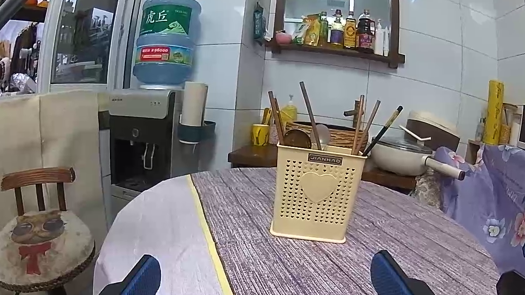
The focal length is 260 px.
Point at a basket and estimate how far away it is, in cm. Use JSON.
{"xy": [317, 184], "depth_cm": 40.1}
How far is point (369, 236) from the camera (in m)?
0.45
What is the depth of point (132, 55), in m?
1.00
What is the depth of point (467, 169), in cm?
83.6
